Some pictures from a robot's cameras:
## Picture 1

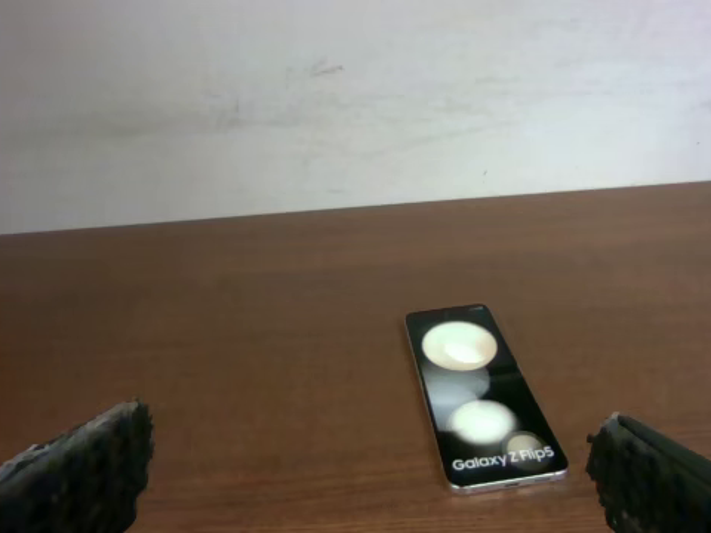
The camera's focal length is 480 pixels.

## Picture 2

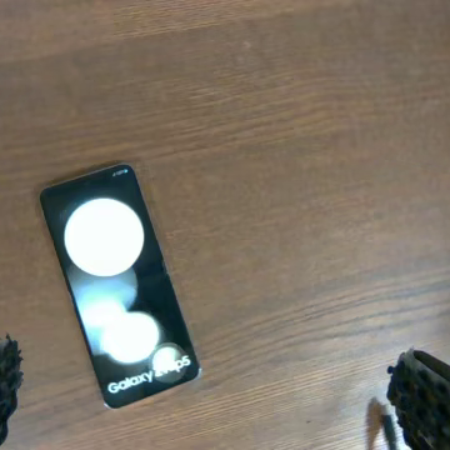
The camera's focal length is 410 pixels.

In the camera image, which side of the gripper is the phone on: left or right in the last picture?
Left
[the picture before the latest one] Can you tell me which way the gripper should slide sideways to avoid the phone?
Left
